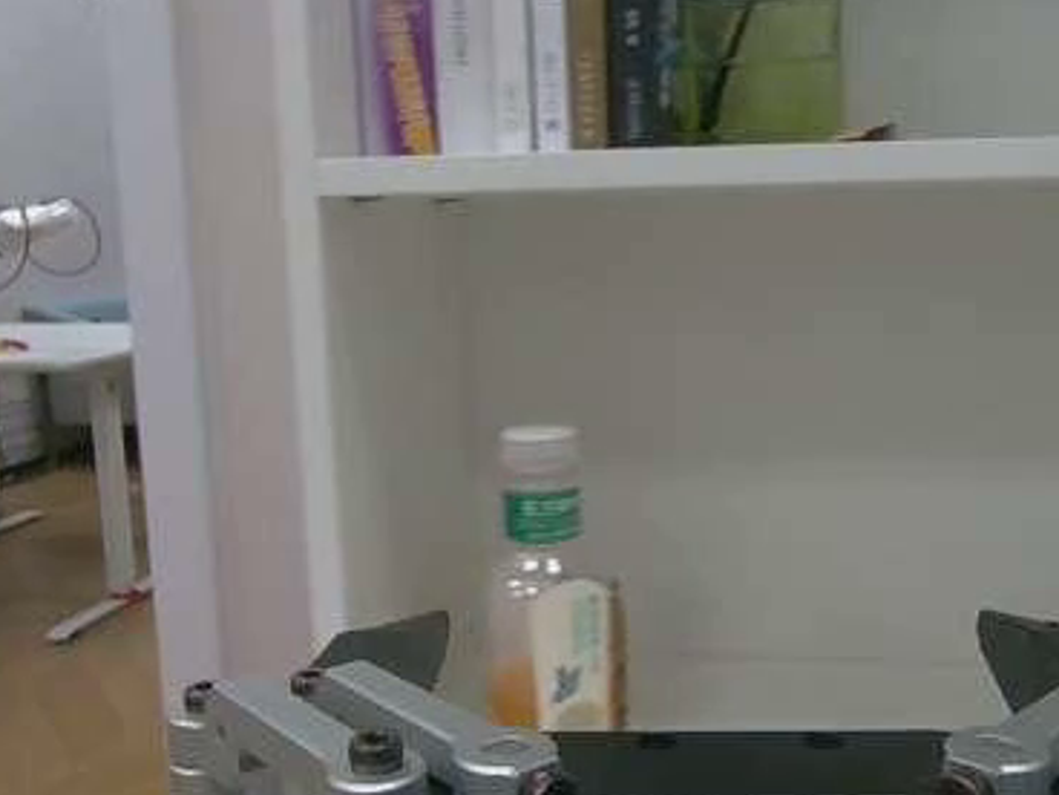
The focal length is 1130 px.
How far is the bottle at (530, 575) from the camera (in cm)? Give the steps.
Physical size: about 3.9 cm
Edge pixels: (494, 573), (566, 578)
Size in the image = sqrt((566 - 494)^2 + (578 - 573)^2) = 72 px
Depth = focal length * physical size / size in the image = 1130 * 3.9 / 72 = 61.2 cm
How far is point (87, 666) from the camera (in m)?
2.79
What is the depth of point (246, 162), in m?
0.82
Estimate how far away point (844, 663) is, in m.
0.80
